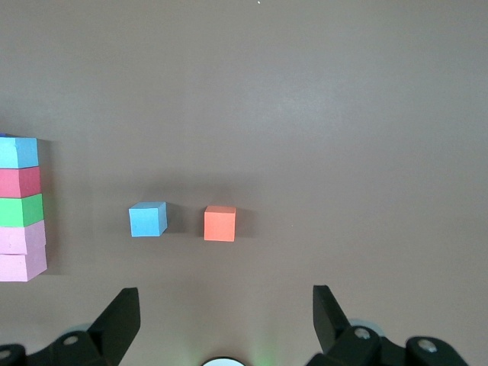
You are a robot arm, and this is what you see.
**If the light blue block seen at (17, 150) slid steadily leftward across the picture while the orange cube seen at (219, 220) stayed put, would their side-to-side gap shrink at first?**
no

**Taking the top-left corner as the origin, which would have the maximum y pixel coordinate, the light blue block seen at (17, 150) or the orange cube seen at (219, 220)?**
the orange cube

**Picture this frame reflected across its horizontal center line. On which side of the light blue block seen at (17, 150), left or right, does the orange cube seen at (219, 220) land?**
right

